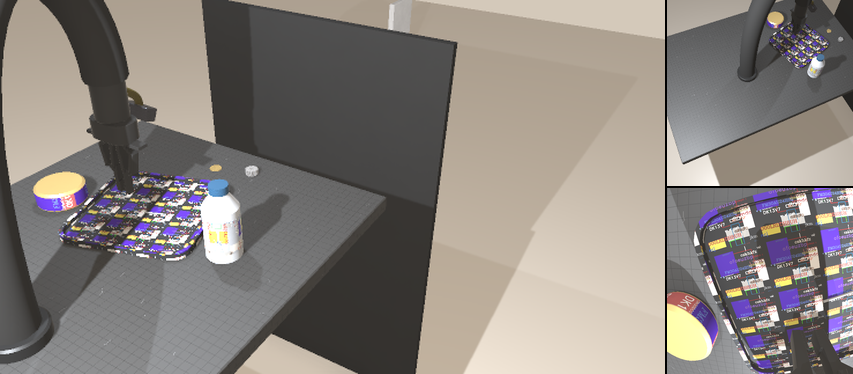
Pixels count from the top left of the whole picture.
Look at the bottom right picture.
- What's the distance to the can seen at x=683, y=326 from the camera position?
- 13.0 cm.
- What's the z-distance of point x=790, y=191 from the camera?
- 10.3 cm.
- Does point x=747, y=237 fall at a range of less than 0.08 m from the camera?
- Nope.
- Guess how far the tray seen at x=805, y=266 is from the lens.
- 13.5 cm.
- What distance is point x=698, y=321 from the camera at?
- 13.1 cm.
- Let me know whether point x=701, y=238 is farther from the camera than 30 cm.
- Nope.
